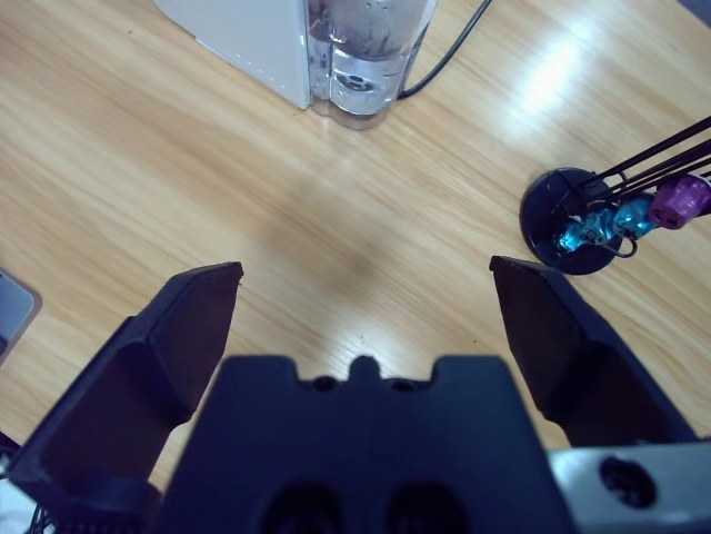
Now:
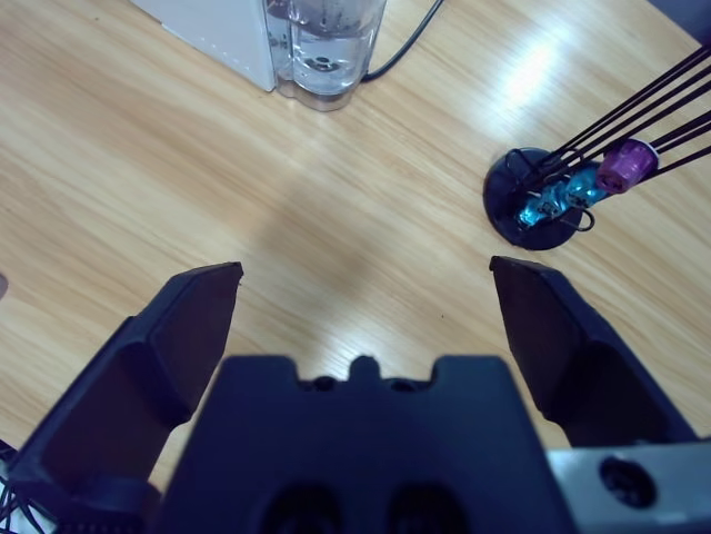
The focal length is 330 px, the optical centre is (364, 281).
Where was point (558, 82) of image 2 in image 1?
[598, 98]
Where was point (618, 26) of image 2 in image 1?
[661, 39]
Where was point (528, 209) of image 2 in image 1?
[569, 234]
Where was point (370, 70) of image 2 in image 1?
[406, 87]
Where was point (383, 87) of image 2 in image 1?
[419, 104]
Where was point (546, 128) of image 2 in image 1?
[586, 147]
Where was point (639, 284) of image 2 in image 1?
[679, 311]
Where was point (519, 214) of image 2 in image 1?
[559, 238]
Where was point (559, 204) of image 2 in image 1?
[604, 232]
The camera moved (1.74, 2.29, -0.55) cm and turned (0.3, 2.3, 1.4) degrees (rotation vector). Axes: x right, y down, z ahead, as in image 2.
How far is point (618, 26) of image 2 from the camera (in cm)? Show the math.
Same point in image 1: (661, 39)
Lens distortion: too large to triangulate
Depth by eye ≈ 40.0 cm
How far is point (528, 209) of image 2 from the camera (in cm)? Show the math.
Same point in image 1: (569, 234)
Lens distortion: small
Without the rotation = (569, 234) rotated by (-0.3, -2.3, -1.4) degrees = (550, 232)
Parallax in y = 232 − 209 = 23 px
Pixels from centre = 232 − 281 = -49 px
Depth = (focal length × move down − pixels from centre × move ahead) / parallax = (330 × 2.29 − (-49) × (-0.55)) / 23 = (755.7 − 26.95) / 23 = 728.75 / 23 = 31.7 cm
